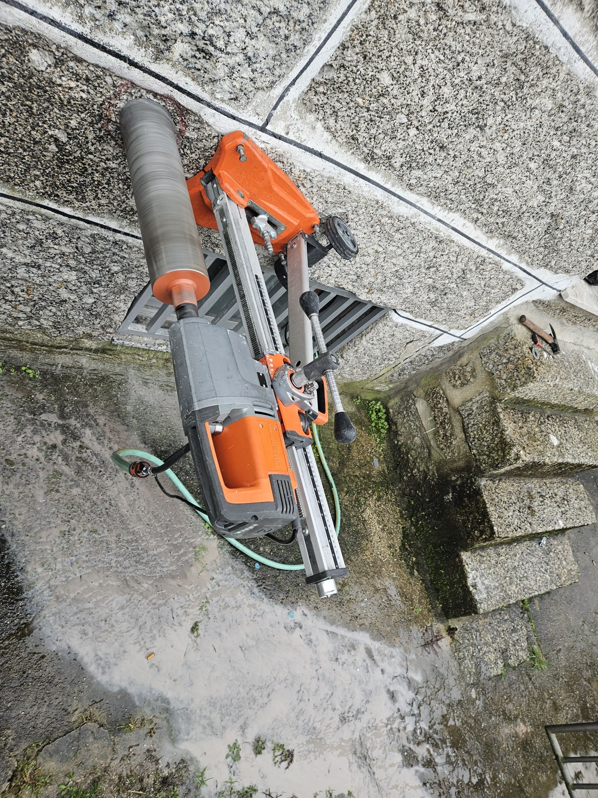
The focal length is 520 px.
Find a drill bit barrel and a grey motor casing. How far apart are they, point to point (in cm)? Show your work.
Drill bit barrel: at (163, 204), depth ≈ 106.3 cm
Grey motor casing: at (225, 402), depth ≈ 104.0 cm
Offset across the image ≈ 42.4 cm
Depth offset = 106.3 - 104.0 = 2.3 cm
Distance = sqrt(offset across the image^2 + depth offset^2) = sqrt(42.4^2 + 2.3^2) = 42.5 cm
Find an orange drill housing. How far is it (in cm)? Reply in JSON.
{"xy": [253, 189], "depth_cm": 129.0}
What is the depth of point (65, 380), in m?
1.717
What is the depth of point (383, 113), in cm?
124.9
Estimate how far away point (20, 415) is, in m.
1.585
